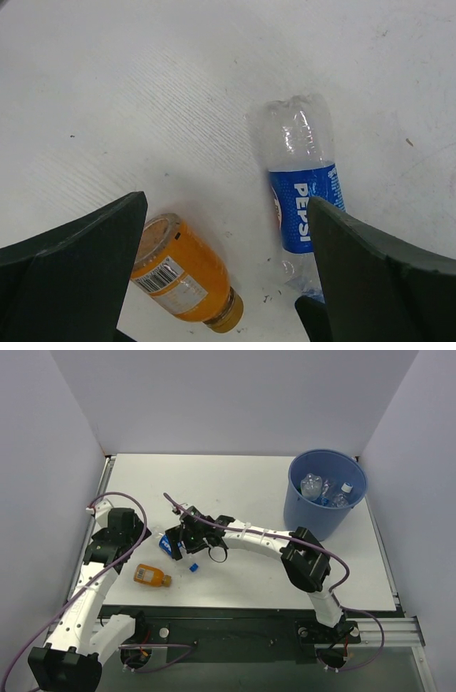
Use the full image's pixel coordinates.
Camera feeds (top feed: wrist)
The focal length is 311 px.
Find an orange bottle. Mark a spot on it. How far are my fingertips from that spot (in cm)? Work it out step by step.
Where the fingertips would meet: pixel (225, 201), depth ~ 14.9 cm
Orange bottle: pixel (183, 276), depth ~ 23.9 cm
Ahead = object depth - fingertip depth = 23.9 - 14.9 = 9.0 cm
Right of the fingertips ~ -3.5 cm
Down from the fingertips ~ 6.8 cm
Straight-line distance = sqrt(ahead**2 + right**2 + down**2) = sqrt(9.0**2 + (-3.5)**2 + 6.8**2) = 11.8 cm
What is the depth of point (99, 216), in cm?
10.8
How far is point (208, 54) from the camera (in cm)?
30.1
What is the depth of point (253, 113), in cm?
31.3
